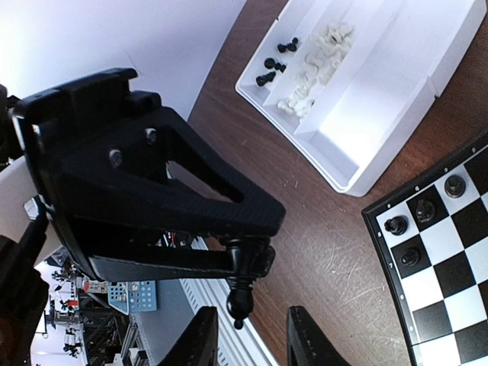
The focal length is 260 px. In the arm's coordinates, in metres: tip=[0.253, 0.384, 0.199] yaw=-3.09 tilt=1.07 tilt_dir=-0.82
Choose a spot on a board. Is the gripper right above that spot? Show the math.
Board: at (435, 261)
Going straight down, the gripper lands at: (395, 278)
Gap right in the picture ≈ 0.039 m
Gap up in the picture ≈ 0.011 m
Picture right, in the arm's axes = (cos(yaw), sin(yaw)) = (cos(-3.09), sin(-3.09)) = (-0.999, -0.052)
Picture up, in the arm's axes = (-sin(yaw), cos(yaw)) = (0.052, -0.999)
Move = gap right × picture right + gap up × picture up = 0.039 × (-0.999, -0.052) + 0.011 × (0.052, -0.999) = (-0.038, -0.013) m
New position = tip + move = (0.253, 0.384) + (-0.038, -0.013) = (0.215, 0.371) m
Distance to move = √((-0.038)² + (-0.013)²) = 0.040 m
Lined up (within 0.02 m)? 0.040 ≥ 0.02, so no
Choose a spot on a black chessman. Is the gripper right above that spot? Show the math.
Black chessman: at (261, 80)
Going straight down, the gripper lands at: (395, 278)
Gap right in the picture ≈ -0.153 m
Gap up in the picture ≈ 0.301 m
Picture right, in the arm's axes = (cos(yaw), sin(yaw)) = (cos(-3.09), sin(-3.09)) = (-0.999, -0.052)
Picture up, in the arm's axes = (-sin(yaw), cos(yaw)) = (0.052, -0.999)
Move = gap right × picture right + gap up × picture up = -0.153 × (-0.999, -0.052) + 0.301 × (0.052, -0.999) = (0.168, -0.293) m
New position = tip + move = (0.253, 0.384) + (0.168, -0.293) = (0.421, 0.091) m
Distance to move = √(0.168² + (-0.293)²) = 0.338 m
Lined up (within 0.02 m)? 0.338 ≥ 0.02, so no
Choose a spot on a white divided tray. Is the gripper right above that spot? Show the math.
White divided tray: at (409, 43)
Going straight down, the gripper lands at: (395, 278)
Gap right in the picture ≈ 0.071 m
Gap up in the picture ≈ 0.237 m
Picture right, in the arm's axes = (cos(yaw), sin(yaw)) = (cos(-3.09), sin(-3.09)) = (-0.999, -0.052)
Picture up, in the arm's axes = (-sin(yaw), cos(yaw)) = (0.052, -0.999)
Move = gap right × picture right + gap up × picture up = 0.071 × (-0.999, -0.052) + 0.237 × (0.052, -0.999) = (-0.059, -0.240) m
New position = tip + move = (0.253, 0.384) + (-0.059, -0.240) = (0.194, 0.144) m
Distance to move = √((-0.059)² + (-0.240)²) = 0.247 m
Lined up (within 0.02 m)? 0.247 ≥ 0.02, so no
